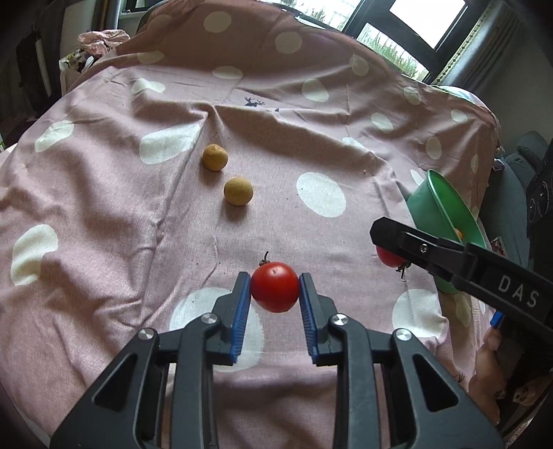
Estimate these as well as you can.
1. Of the two, the green bowl seen at column 432, row 207 and the red tomato seen at column 275, row 287, which is closest to the camera?
the red tomato
2. Of the two, pixel column 261, row 50 and the pink spotted cloth seen at column 121, row 207, which is closest to the camera?
the pink spotted cloth seen at column 121, row 207
3. Of the two, pixel column 282, row 306 and pixel column 288, row 258, which is closest to the camera?
pixel column 282, row 306
4. Of the two, pixel column 218, row 311 and pixel column 145, row 159, which is closest to the camera?
pixel column 218, row 311
5. Of the two, pixel column 405, row 85 and pixel column 246, row 216, which is closest to the camera?
pixel column 246, row 216
